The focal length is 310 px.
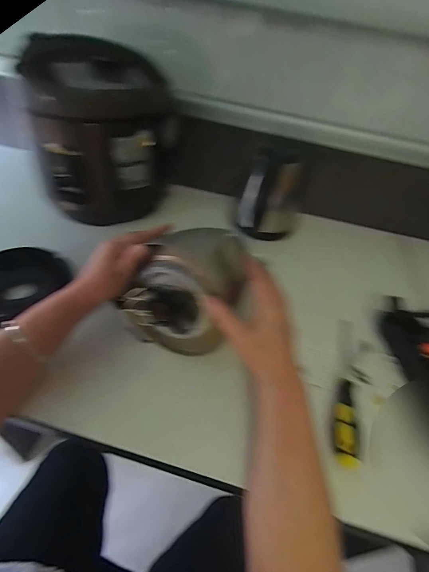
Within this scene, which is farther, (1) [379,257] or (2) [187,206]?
(2) [187,206]

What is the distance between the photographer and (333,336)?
482 mm

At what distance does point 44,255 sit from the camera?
51.0 cm

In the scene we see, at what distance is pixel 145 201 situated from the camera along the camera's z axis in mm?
610

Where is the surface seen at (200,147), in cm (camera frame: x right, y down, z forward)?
(-2.8, -28.5, 64.1)

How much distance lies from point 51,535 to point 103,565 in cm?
12.0

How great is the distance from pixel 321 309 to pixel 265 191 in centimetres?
23.9

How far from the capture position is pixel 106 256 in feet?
1.197

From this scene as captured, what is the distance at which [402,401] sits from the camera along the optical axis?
38.6 centimetres

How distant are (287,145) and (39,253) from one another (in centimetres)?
45.8

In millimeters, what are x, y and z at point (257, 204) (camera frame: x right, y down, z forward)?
(82, -156, 593)

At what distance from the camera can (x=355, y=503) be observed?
0.318m

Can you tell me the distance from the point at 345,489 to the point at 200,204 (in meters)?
0.557

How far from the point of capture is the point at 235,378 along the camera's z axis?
1.294 ft

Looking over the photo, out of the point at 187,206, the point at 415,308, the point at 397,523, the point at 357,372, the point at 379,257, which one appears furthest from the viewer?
the point at 187,206

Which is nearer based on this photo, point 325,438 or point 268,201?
point 325,438

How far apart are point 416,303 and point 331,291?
131mm

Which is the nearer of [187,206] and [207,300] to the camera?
[207,300]

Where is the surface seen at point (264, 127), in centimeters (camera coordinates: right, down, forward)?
(13.6, -42.5, 83.7)

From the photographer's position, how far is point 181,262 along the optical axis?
350 millimetres

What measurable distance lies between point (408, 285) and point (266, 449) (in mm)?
380

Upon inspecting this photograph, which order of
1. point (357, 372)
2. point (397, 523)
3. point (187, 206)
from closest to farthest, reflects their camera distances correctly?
point (397, 523), point (357, 372), point (187, 206)

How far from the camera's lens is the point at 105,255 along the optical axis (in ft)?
1.196
